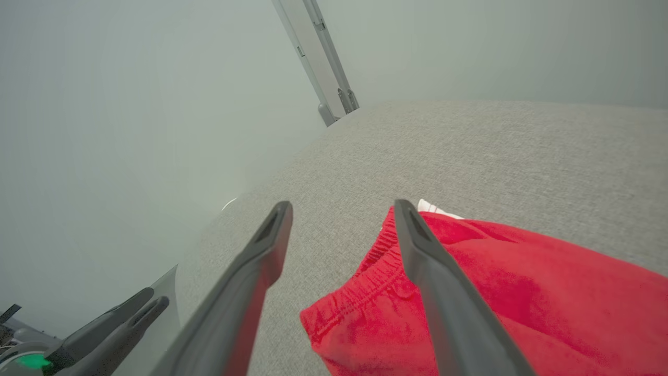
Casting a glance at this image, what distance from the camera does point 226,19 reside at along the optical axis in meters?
0.734

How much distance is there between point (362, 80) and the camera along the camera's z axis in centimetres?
94.1

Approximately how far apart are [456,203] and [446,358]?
19.4 cm

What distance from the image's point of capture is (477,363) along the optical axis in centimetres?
5.4

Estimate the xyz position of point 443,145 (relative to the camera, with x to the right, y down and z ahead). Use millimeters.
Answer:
(132, -49, 309)

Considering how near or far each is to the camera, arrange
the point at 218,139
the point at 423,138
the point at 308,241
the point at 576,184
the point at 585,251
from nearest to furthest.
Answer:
the point at 585,251
the point at 576,184
the point at 308,241
the point at 423,138
the point at 218,139

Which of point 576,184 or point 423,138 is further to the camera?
point 423,138

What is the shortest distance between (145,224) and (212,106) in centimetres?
38.9

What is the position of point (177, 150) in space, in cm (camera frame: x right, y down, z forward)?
(-44.0, -10.1, 71.3)

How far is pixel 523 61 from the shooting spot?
0.515 metres

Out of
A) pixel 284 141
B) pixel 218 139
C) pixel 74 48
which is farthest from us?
pixel 284 141

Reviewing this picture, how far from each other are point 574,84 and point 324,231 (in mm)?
566

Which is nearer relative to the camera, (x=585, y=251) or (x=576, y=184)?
(x=585, y=251)

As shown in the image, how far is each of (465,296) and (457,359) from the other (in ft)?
0.049

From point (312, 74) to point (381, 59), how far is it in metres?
0.282

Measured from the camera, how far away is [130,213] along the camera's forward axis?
0.666m

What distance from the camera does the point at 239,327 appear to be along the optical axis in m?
0.063

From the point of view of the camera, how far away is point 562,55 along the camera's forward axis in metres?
0.460

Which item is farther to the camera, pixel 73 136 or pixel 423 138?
pixel 73 136

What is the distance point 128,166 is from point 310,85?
0.646 metres

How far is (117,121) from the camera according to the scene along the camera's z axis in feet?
1.958

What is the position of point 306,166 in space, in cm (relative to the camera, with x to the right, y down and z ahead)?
(-4.5, -3.2, 41.6)

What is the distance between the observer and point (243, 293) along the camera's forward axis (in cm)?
6.9
